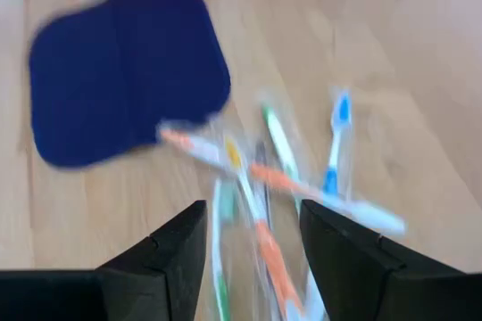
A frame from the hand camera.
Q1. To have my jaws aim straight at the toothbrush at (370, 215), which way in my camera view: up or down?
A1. down

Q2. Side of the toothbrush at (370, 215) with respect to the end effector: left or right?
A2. right

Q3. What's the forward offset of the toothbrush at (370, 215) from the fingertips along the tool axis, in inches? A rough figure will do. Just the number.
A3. 3

